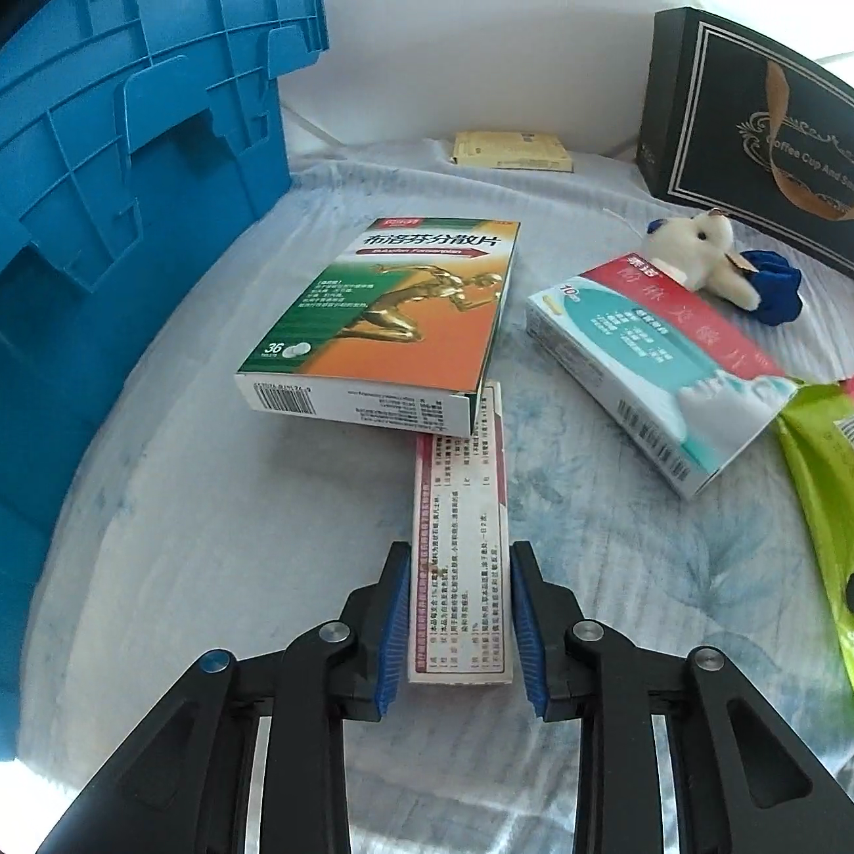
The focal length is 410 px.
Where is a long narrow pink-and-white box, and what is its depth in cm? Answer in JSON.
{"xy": [460, 638], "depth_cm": 9.8}
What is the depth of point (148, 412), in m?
0.165
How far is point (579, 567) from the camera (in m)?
0.123
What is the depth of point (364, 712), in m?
0.064
